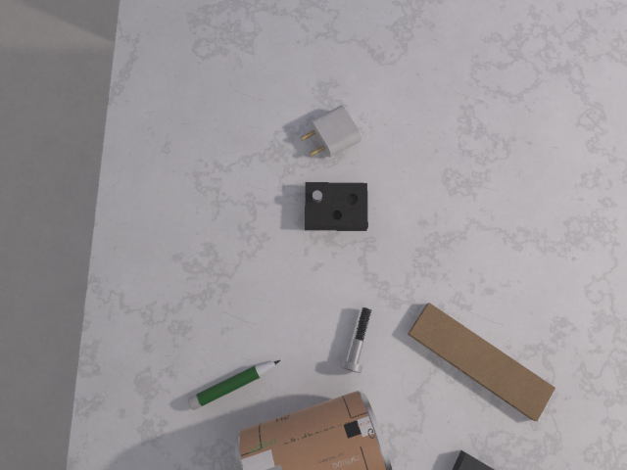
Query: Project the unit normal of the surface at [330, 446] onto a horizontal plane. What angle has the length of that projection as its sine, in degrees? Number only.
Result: 14
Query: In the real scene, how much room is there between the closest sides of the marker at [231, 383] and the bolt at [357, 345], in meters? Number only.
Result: 0.054
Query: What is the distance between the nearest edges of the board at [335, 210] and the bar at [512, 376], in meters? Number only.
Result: 0.089
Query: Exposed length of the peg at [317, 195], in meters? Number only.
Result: 0.008
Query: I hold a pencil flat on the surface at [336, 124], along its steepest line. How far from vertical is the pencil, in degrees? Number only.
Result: 90
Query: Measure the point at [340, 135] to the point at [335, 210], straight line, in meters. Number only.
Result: 0.075
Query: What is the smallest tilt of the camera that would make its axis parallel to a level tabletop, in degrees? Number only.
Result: 76
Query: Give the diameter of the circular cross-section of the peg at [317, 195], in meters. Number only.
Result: 0.009
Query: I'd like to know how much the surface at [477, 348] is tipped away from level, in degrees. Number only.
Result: 0
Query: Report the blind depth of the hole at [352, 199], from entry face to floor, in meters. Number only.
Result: 0.003
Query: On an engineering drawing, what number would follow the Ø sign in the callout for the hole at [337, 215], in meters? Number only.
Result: 0.009
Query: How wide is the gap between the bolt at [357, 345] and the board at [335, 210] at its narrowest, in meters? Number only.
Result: 0.075
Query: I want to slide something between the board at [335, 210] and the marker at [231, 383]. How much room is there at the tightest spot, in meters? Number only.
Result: 0.124
